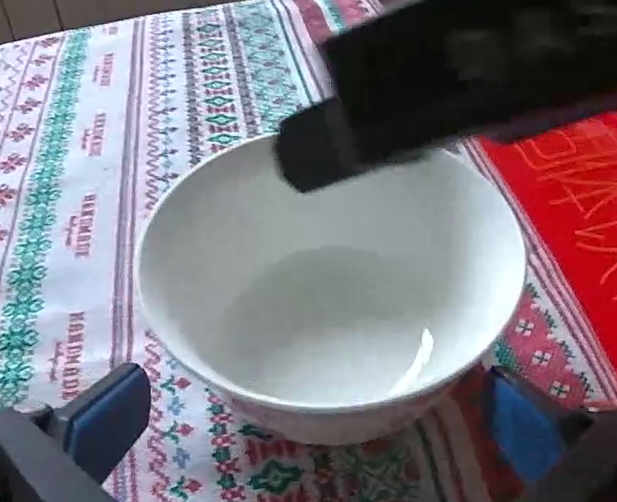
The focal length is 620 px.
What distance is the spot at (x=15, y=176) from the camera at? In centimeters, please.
approximately 29.3cm
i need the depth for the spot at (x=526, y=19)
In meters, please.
approximately 0.063m
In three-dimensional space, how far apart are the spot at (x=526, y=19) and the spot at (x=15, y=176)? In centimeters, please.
approximately 28.9cm
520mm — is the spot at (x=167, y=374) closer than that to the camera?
yes
